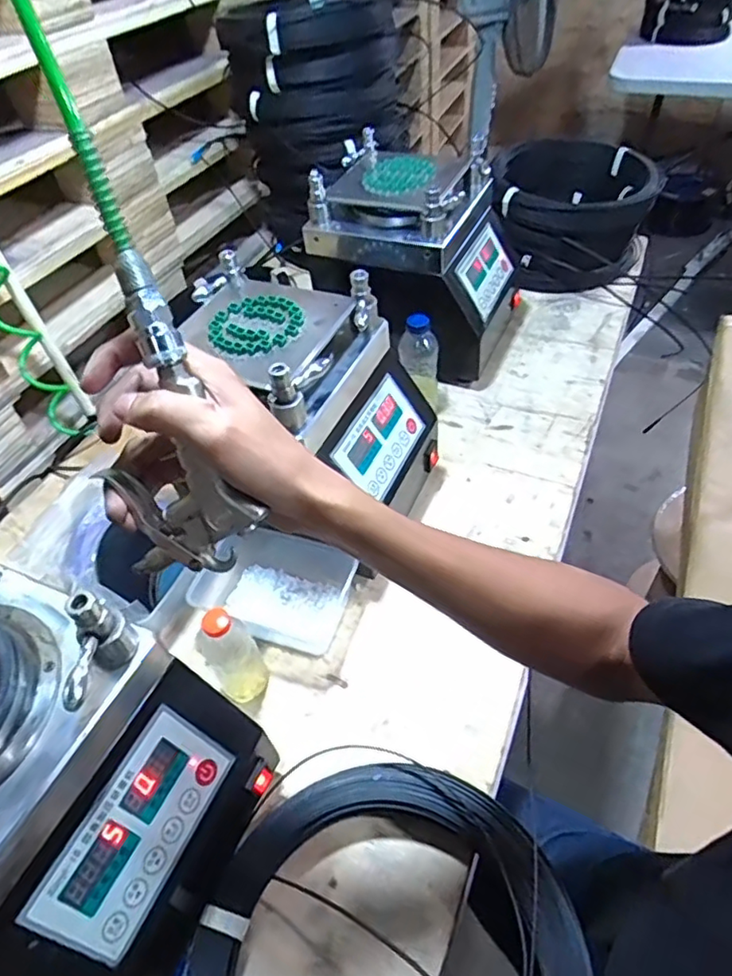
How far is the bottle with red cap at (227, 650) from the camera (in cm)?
61.3
